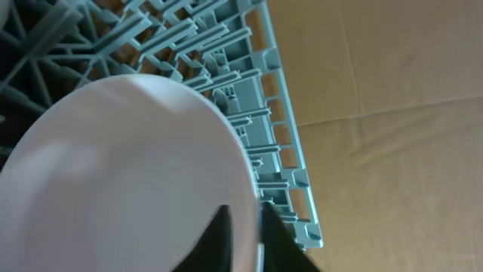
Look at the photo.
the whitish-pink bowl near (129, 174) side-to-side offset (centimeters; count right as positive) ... -6.0
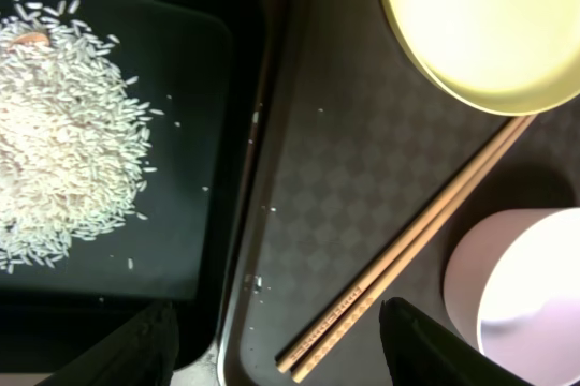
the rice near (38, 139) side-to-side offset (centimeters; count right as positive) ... -11.5
